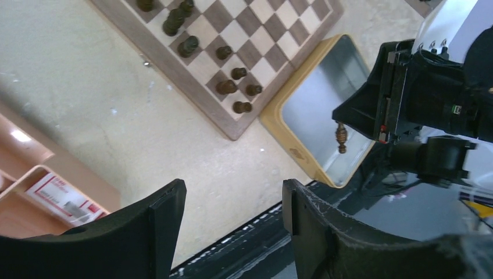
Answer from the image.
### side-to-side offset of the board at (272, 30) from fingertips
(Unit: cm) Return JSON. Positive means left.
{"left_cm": -4.0}

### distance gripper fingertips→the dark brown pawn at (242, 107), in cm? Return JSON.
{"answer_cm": 17.9}

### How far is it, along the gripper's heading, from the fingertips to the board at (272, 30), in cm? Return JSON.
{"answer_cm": 26.9}

